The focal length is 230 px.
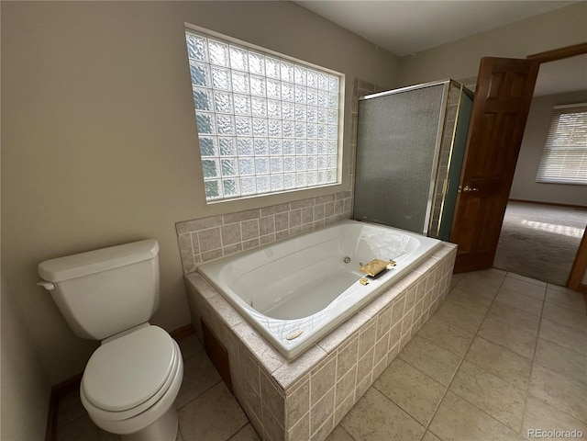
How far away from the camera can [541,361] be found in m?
1.41

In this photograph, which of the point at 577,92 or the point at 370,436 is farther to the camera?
the point at 577,92

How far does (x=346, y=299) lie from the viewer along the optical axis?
1.17 m

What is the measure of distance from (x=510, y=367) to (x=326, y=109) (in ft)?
7.55

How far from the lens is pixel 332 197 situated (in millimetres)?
2348

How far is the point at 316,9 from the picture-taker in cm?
175

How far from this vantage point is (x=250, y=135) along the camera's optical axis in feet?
5.59

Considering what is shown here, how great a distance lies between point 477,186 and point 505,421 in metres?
1.85

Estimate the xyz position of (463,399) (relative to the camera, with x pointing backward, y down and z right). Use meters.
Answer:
(-1.20, 0.93, 0.89)

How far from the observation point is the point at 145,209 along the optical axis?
52.3 inches

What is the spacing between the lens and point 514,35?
2020mm

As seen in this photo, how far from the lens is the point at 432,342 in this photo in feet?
5.13

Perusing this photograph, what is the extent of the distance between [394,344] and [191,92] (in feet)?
6.37

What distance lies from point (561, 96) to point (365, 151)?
5919 mm

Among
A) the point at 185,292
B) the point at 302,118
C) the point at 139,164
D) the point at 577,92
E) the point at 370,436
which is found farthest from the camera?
the point at 577,92

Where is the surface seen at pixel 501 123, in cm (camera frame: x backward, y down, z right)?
(-208, -87, 188)

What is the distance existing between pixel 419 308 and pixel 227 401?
1.32m

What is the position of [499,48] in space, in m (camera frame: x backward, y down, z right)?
(-2.10, -1.57, 1.88)

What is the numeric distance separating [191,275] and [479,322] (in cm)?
212

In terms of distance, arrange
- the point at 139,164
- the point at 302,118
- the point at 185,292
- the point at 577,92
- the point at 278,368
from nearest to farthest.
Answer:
the point at 278,368
the point at 139,164
the point at 185,292
the point at 302,118
the point at 577,92

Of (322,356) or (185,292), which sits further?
(185,292)

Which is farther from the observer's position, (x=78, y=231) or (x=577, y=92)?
(x=577, y=92)

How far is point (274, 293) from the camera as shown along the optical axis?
5.85 ft
